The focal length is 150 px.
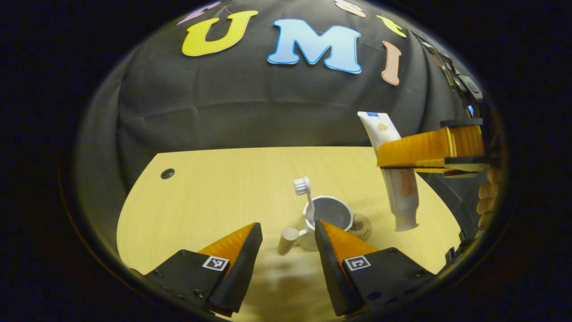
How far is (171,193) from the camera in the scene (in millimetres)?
302

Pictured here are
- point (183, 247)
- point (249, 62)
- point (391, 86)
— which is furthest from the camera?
point (391, 86)

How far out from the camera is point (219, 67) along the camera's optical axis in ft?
1.186

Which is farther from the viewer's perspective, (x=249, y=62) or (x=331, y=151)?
(x=331, y=151)

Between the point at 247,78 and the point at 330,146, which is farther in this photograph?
the point at 330,146

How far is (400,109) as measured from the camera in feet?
1.651

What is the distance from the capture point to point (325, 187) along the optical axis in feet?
1.315

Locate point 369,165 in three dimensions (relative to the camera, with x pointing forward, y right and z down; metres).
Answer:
(0.520, 0.345, 0.001)

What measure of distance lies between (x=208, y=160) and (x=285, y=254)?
16.18 inches

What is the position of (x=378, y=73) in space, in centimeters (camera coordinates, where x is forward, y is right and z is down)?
(43.3, 44.1, -49.8)

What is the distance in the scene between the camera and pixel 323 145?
0.628 meters

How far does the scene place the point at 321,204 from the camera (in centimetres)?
23.8

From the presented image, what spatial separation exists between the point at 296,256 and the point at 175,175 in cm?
43.5

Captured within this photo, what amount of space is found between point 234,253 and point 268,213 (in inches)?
9.18

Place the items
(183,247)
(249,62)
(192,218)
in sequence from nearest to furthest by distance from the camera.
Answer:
(183,247)
(192,218)
(249,62)

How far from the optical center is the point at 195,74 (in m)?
0.353

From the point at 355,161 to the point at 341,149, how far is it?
0.107 m

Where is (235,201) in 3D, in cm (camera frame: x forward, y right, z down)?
(32.6, -12.6, 10.0)

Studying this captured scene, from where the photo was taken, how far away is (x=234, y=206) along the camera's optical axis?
313 mm

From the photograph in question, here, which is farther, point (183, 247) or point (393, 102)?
point (393, 102)

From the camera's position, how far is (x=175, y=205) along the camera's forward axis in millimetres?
276

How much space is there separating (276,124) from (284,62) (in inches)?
11.15

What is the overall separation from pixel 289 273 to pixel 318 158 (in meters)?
0.436
